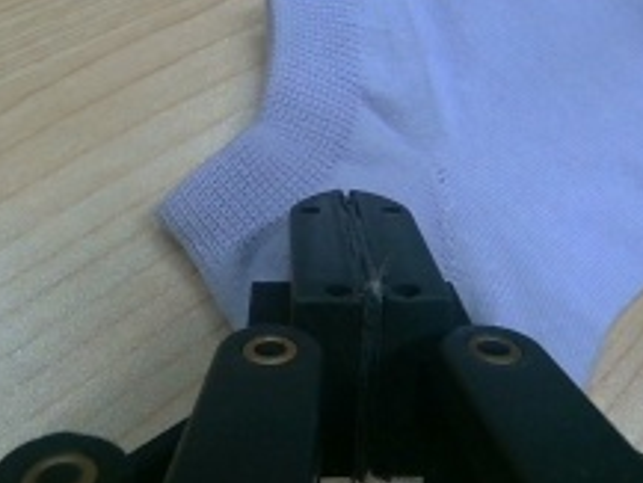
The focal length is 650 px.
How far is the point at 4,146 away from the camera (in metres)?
0.12

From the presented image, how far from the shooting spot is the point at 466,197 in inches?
4.42

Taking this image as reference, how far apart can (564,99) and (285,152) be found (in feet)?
0.22

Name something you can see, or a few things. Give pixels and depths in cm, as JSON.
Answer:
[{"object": "sock", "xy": [602, 96], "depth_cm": 14.0}]

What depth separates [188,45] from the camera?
0.13 meters

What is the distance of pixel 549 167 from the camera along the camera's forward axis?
0.13m

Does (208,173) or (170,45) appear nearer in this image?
(208,173)

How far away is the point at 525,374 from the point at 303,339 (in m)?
0.02

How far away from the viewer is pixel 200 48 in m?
0.13

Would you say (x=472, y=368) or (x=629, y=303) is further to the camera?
(x=629, y=303)

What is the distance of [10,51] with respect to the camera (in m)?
0.12

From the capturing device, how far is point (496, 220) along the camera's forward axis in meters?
0.12

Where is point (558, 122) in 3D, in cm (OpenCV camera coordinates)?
(4.9, -2.4, 13.5)

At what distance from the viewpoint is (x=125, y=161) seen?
11.8 centimetres

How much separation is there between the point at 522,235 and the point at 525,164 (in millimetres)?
16

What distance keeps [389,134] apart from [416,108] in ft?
0.05

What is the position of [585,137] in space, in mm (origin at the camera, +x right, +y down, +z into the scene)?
(54, -21, 134)
